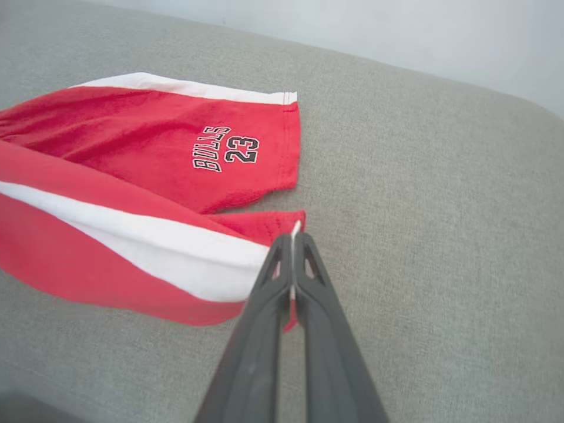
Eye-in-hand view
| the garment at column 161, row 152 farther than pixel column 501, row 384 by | 9.1 cm |
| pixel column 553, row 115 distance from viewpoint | 40.4 cm |
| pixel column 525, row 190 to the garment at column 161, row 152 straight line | 39.0 cm |
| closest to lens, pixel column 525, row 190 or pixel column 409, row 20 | Pixel column 525, row 190 |
